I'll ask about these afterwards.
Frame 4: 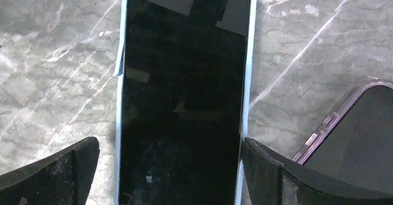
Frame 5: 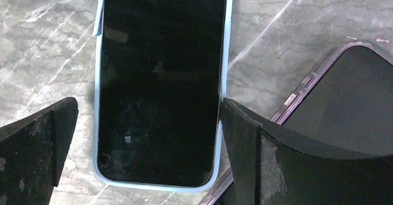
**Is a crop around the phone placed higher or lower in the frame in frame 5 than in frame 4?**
Higher

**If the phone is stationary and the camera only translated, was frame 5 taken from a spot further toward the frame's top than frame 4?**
No

